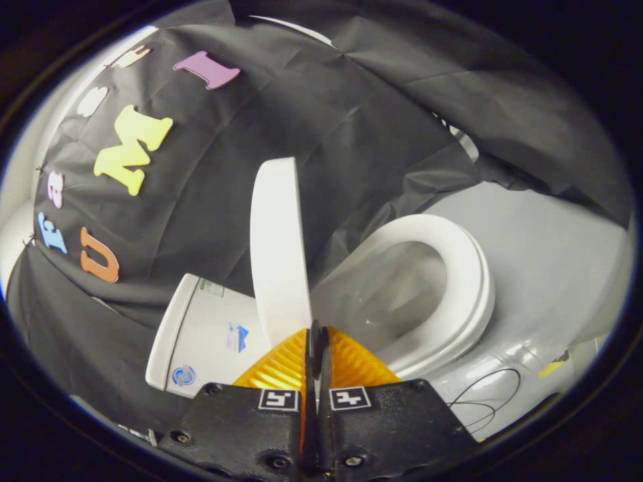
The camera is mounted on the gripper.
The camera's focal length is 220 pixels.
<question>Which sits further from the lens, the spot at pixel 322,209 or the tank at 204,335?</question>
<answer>The spot at pixel 322,209, I'd say.</answer>
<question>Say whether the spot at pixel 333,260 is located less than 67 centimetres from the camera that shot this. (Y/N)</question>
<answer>N</answer>
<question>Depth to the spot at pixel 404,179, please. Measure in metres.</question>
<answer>Estimated at 0.968 metres.</answer>
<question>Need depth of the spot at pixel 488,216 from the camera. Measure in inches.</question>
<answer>The spot at pixel 488,216 sits about 23.5 inches away.</answer>
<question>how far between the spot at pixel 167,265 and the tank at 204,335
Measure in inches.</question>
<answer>About 29.5 inches apart.</answer>
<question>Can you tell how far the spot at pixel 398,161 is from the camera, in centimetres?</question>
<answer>Depth: 90.7 centimetres.</answer>
